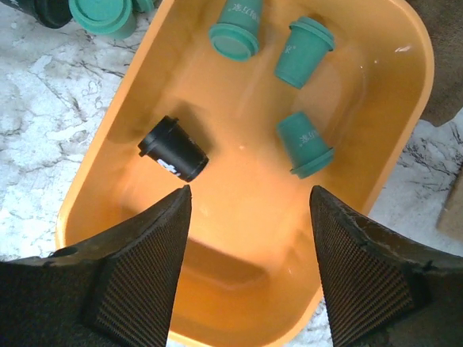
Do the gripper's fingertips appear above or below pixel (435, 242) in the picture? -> above
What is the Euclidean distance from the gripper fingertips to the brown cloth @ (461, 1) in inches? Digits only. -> 6.9
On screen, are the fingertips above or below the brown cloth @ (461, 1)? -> below
